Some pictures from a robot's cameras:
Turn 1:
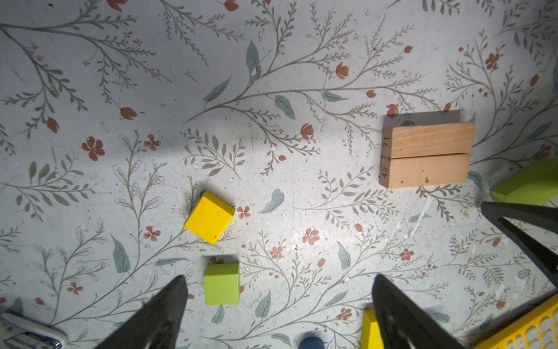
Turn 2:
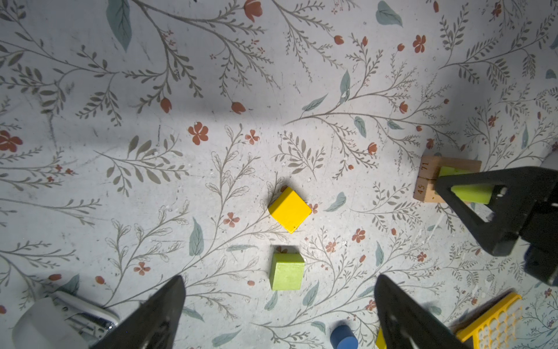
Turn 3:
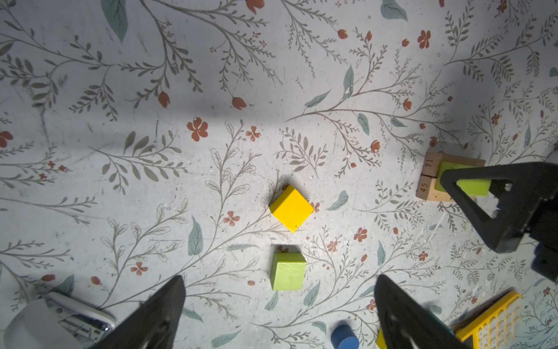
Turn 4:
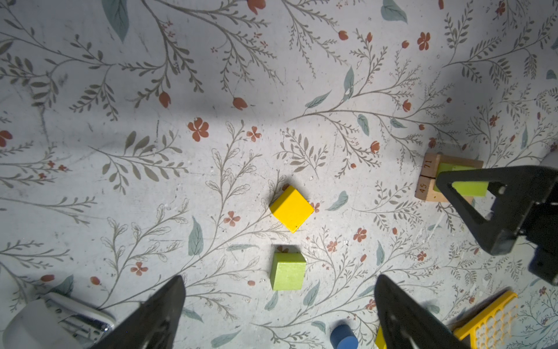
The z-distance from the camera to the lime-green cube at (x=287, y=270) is 8 inches.
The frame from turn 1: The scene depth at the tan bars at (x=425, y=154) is 7 inches.
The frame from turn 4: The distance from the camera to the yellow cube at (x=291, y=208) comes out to 7 inches.
